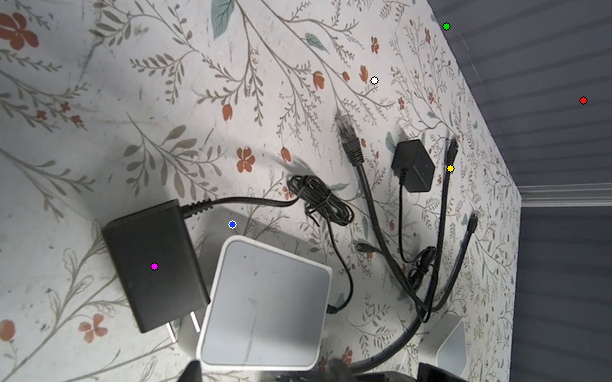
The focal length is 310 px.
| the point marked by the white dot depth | 33.9 cm |
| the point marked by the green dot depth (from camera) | 52.9 cm |
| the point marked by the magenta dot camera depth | 13.0 cm |
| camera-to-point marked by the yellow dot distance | 48.7 cm |
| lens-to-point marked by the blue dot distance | 19.6 cm |
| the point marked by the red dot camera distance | 60.2 cm |
